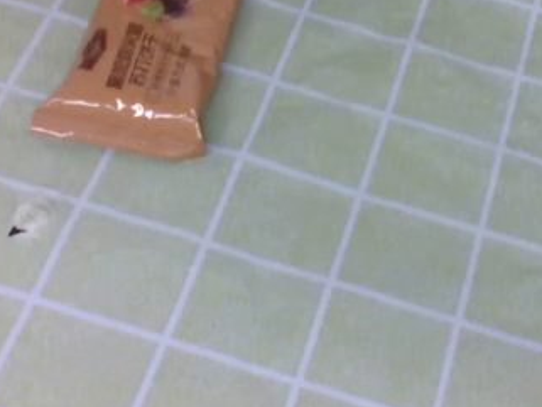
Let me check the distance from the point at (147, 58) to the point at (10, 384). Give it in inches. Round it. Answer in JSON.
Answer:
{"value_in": 5}
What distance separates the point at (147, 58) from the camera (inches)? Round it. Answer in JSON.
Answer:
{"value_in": 16}
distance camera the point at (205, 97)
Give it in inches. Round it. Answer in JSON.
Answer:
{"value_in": 16}
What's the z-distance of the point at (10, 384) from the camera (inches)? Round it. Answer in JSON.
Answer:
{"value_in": 14}
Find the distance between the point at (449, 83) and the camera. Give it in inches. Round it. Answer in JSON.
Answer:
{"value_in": 17}
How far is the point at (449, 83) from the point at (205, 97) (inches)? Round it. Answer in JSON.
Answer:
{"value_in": 4}
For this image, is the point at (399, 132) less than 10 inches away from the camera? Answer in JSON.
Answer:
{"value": false}
